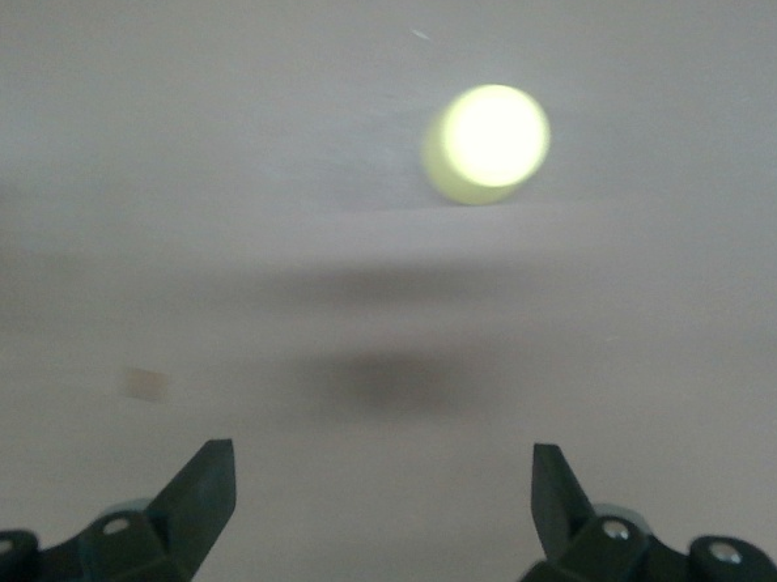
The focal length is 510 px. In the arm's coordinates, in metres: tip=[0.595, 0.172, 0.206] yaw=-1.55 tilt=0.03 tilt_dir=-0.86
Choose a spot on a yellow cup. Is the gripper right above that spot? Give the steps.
Yellow cup: pixel (485, 141)
Spot straight below the gripper: (397, 324)
Offset right in the picture ~ 0.052 m
Offset up in the picture ~ 0.118 m
Picture right, in the arm's axes = (cos(yaw), sin(yaw)) = (cos(-1.55), sin(-1.55)) = (0.021, -1.000)
Picture up, in the arm's axes = (-sin(yaw), cos(yaw)) = (1.000, 0.021)
Move = offset right * picture right + offset up * picture up = 0.052 * (0.021, -1.000) + 0.118 * (1.000, 0.021) = (0.119, -0.050) m
New position = tip + move = (0.595, 0.172) + (0.119, -0.050) = (0.714, 0.122) m
Length of the move = sqrt(0.119**2 + (-0.050)**2) = 0.129 m
Lined up (within 0.02 m)? 0.129 >= 0.02, so no
